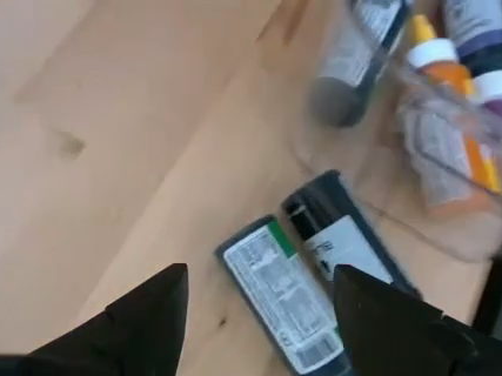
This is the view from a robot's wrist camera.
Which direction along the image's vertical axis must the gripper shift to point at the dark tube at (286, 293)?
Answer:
down
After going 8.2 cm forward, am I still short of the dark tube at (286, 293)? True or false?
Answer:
false
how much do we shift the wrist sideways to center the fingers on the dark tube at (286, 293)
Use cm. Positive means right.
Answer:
1.9
